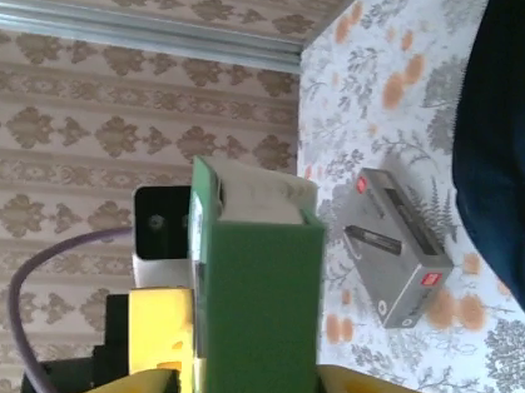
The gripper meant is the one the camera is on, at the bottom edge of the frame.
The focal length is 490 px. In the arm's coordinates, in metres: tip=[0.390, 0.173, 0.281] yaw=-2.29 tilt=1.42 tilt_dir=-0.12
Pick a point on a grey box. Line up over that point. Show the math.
Grey box: pixel (401, 248)
Where the gripper would land: right of the picture
Error right in the picture ~ -0.258 m
Error up in the picture ~ 0.166 m
Picture right, in the arm's axes = (cos(yaw), sin(yaw)) = (cos(-2.29), sin(-2.29)) = (-0.659, -0.752)
Picture up, in the arm's axes = (-sin(yaw), cos(yaw)) = (0.752, -0.659)
Move = error right * picture right + error up * picture up = -0.258 * (-0.659, -0.752) + 0.166 * (0.752, -0.659) = (0.295, 0.085) m
Target = tip + move = (0.390, 0.173) + (0.295, 0.085) = (0.685, 0.258) m
Length of the move = sqrt(0.295**2 + 0.085**2) = 0.307 m
Lined up before moving (within 0.02 m)? 0.307 >= 0.02, so no
